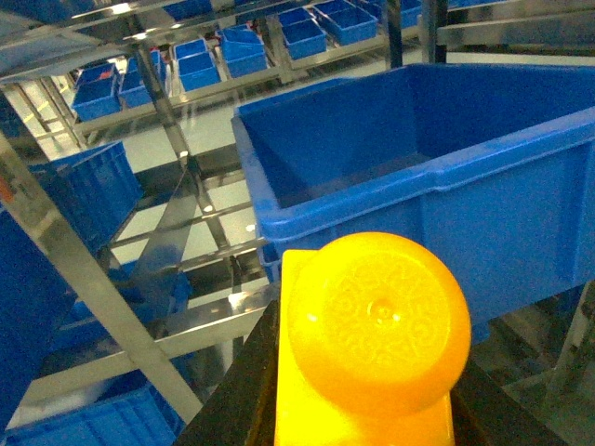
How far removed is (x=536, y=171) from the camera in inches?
10.71

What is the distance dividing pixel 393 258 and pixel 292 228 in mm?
176

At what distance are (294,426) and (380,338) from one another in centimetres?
2.4

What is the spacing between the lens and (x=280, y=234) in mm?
240

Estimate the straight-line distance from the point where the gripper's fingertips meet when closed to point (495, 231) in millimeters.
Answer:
238

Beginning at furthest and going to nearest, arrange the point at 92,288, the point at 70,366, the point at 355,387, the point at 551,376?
the point at 551,376
the point at 70,366
the point at 92,288
the point at 355,387

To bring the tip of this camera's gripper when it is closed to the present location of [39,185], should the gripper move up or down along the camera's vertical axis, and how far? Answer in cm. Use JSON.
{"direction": "up", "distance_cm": 6.2}

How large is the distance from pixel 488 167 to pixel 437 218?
0.156ft

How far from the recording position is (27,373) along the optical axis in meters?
0.424

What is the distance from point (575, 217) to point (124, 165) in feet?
3.405

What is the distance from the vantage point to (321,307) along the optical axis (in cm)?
6.2

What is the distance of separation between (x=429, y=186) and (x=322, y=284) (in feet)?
0.669

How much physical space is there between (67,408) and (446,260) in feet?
2.502

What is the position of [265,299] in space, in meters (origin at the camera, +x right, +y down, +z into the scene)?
(-0.047, 0.083, 0.459)

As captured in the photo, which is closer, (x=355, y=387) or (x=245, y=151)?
(x=355, y=387)

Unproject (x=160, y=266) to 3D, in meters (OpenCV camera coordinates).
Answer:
(-0.219, 0.053, 0.574)

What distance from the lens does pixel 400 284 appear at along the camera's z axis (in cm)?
6.3

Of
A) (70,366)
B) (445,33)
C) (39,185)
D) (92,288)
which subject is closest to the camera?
(39,185)

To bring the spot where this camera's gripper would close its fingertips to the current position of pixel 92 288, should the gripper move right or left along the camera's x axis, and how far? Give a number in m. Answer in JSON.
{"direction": "left", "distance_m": 0.221}

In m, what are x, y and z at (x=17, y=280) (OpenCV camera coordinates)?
(-0.343, 0.059, 0.449)

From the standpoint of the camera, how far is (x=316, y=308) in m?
0.062

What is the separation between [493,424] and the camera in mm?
61

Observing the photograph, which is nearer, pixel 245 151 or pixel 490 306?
pixel 490 306

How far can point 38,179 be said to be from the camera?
1.080 ft

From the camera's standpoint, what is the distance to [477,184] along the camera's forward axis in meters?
0.263

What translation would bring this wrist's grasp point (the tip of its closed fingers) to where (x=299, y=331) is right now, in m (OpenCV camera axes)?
(-0.009, -0.006, -0.038)

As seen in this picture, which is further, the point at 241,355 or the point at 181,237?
the point at 181,237
